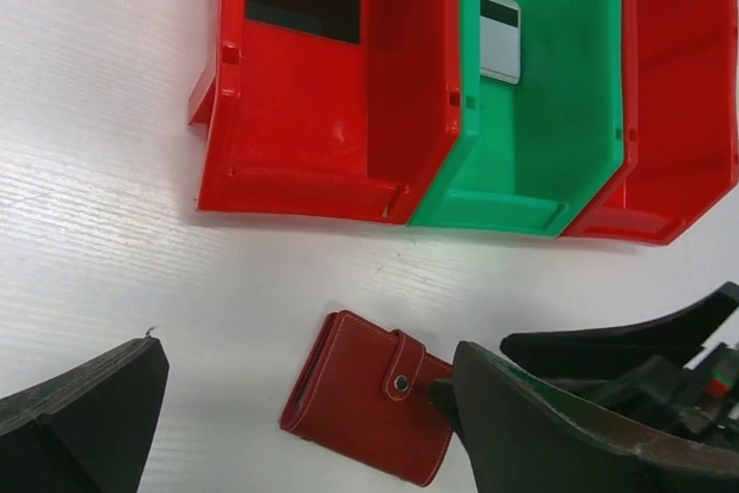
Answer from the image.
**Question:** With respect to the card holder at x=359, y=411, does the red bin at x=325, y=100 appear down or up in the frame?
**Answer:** up

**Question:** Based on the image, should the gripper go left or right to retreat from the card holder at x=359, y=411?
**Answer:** left

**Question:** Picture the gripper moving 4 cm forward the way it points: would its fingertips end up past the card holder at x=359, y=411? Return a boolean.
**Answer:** False

